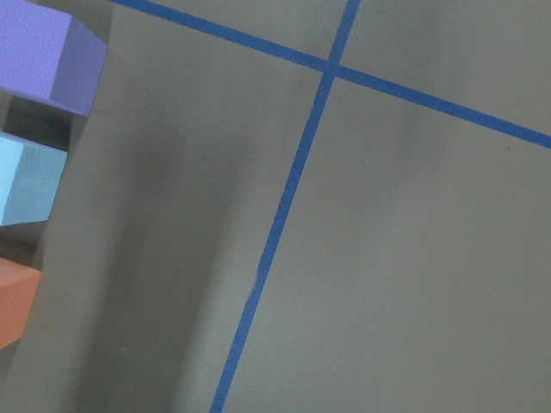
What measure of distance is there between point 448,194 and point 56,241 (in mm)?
335

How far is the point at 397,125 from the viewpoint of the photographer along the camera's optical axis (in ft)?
1.098

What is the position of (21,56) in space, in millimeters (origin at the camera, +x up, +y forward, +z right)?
(102, 271, -174)

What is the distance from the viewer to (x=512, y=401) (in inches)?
13.56

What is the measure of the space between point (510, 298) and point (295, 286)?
18.5 centimetres

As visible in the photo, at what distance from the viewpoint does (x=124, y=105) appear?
1.091ft

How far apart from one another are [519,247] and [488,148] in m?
0.089

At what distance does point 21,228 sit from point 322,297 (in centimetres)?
26.2

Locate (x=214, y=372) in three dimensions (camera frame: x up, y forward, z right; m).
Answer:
(-0.144, 0.341, -0.052)

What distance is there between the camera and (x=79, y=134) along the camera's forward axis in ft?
1.094

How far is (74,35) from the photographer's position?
280 millimetres

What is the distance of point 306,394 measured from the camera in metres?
0.343

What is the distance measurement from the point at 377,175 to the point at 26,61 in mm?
275

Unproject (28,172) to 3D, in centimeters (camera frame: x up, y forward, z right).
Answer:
(2.4, 28.9, -18.0)

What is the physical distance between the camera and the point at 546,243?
0.339 metres

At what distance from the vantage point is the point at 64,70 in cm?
28.1

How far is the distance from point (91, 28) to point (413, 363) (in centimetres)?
39.4

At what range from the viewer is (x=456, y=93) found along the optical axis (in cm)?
33.4
